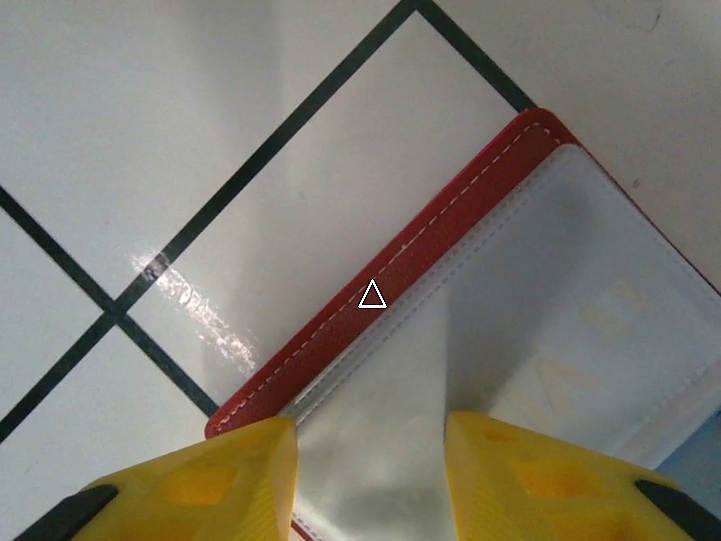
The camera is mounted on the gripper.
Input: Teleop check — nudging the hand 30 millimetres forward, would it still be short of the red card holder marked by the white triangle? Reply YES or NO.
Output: NO.
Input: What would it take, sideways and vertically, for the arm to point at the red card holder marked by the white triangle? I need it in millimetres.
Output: right 0; up 26
